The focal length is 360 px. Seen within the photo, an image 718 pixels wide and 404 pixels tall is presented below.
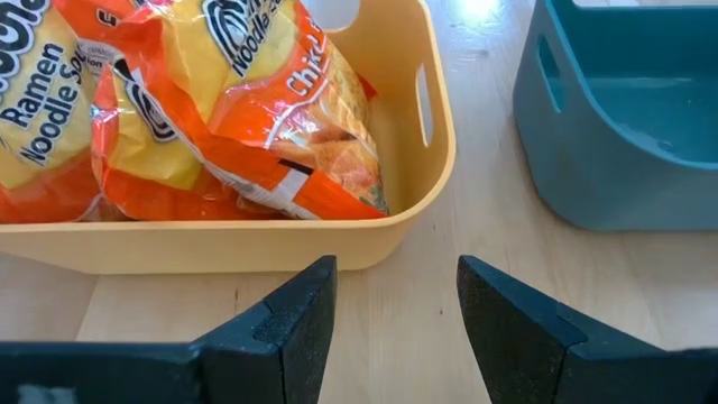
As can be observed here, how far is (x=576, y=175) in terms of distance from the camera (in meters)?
0.172

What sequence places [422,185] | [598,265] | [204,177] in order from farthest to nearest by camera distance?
[598,265] > [422,185] > [204,177]

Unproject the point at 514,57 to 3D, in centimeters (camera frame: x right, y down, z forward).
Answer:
(11.7, -11.4, 27.7)

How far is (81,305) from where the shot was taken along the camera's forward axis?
18.1 cm

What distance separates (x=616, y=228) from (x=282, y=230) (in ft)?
0.578

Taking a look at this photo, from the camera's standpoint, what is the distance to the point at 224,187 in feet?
0.450

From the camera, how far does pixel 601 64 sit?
0.250 metres

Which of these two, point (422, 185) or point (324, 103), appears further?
point (422, 185)

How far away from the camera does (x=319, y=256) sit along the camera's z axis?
153mm

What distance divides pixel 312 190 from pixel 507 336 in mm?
77

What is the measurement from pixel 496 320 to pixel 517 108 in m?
0.188

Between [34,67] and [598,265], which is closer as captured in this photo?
[34,67]

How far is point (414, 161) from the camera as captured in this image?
0.191 m

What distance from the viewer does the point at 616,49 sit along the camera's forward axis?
24.1 centimetres

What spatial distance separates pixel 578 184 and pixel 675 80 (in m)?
0.165

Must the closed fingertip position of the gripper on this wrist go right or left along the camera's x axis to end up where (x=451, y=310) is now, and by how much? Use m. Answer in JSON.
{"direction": "right", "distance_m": 0.034}

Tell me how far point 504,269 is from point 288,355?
0.514 feet

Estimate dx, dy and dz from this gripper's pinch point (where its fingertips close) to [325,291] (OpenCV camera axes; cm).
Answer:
(-1.9, 0.1, -2.3)

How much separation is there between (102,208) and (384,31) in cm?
16.1

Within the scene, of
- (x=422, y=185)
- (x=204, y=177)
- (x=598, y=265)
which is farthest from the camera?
(x=598, y=265)

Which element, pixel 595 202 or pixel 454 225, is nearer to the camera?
pixel 595 202

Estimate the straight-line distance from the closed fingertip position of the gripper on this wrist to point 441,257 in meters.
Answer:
0.092

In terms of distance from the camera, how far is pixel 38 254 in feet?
0.457

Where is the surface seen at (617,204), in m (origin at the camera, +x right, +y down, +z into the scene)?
(0.119, 0.000, 0.168)

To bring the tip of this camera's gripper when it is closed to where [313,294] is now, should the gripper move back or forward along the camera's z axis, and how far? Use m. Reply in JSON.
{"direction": "back", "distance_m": 0.032}

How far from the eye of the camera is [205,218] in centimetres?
13.3

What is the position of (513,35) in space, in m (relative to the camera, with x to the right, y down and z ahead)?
(0.122, -0.137, 0.291)
